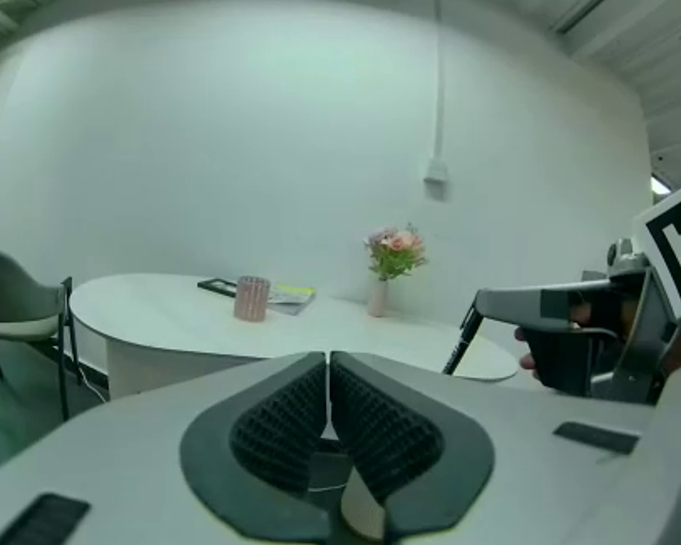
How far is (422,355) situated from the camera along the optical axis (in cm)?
61.4

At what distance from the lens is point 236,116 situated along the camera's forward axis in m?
0.911

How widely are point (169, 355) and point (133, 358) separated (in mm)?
97

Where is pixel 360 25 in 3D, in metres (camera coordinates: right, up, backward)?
(0.115, 1.182, -0.874)

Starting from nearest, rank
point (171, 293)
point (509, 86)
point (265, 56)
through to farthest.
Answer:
point (171, 293) → point (265, 56) → point (509, 86)

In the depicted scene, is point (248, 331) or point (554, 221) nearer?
point (248, 331)

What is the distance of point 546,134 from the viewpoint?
1.011 metres

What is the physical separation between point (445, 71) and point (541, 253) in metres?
1.021

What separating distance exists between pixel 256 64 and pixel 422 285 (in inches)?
49.30

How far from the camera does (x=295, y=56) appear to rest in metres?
0.882

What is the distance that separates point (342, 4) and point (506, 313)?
1.533 m

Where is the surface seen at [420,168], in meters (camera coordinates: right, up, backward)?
(0.350, 0.440, -0.995)

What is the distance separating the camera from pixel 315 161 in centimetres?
96.3

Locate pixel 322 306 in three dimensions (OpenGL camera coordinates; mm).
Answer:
(-64, -122, -893)

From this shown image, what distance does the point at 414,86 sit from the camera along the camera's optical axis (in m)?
0.938

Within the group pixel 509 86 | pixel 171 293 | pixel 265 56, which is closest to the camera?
pixel 171 293

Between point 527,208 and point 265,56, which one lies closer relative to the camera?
point 265,56

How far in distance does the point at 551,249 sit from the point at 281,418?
1510 millimetres

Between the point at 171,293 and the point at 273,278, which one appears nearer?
the point at 171,293

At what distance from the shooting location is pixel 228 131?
36.17 inches

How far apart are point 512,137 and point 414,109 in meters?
0.535

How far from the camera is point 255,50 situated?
34.03 inches

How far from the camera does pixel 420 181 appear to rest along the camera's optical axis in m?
1.003
